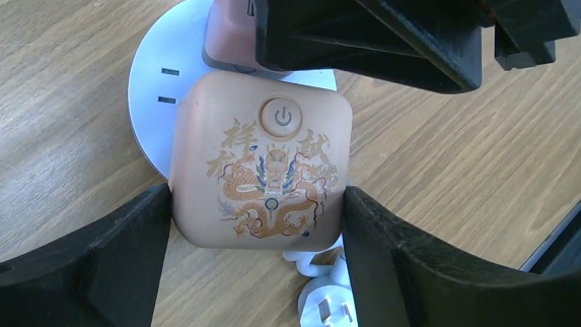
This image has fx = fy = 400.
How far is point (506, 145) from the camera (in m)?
0.286
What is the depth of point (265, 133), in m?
0.127
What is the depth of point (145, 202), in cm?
12.3
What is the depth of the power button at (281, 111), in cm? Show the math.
True span ≈ 1.2 cm
Edge pixels: (281, 97), (281, 136)
Span in pixels = 136 − 97 = 39 px
Depth = focal length × true span / span in pixels = 400 × 1.2 / 39 = 12.3 cm
